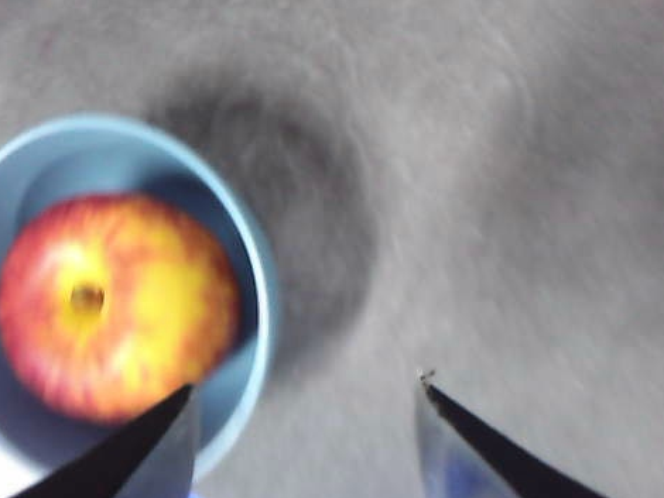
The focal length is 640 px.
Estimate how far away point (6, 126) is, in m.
0.273
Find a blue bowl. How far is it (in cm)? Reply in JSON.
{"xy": [76, 155], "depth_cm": 22.1}
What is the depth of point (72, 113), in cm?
26.3
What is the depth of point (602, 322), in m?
0.212
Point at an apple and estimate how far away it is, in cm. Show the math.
Position in the image: (117, 292)
Edge pixels: (8, 357), (218, 242)
Size in pixels = √((218 - 8)² + (357 - 242)²) = 239 px
Actual size ≈ 7.5 cm
Depth = focal length × actual size / size in pixels = 640 × 7.5 / 239 = 20.1 cm
